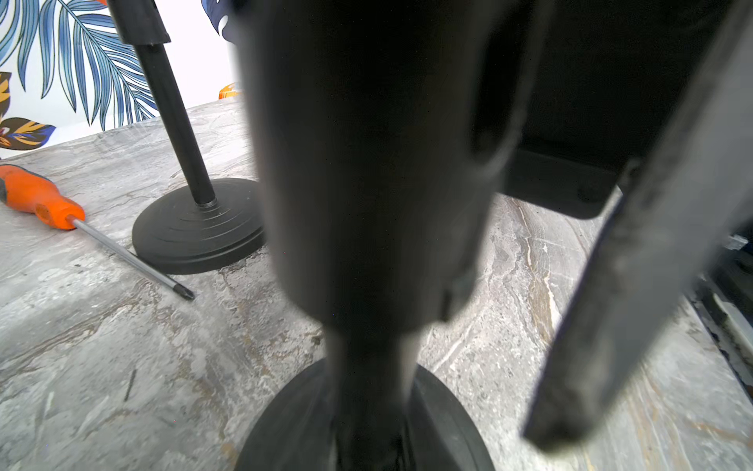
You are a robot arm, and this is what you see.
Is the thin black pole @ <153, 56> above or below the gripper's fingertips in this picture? Above.
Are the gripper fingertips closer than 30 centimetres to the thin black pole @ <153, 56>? Yes.
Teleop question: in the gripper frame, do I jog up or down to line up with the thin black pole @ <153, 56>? Up.
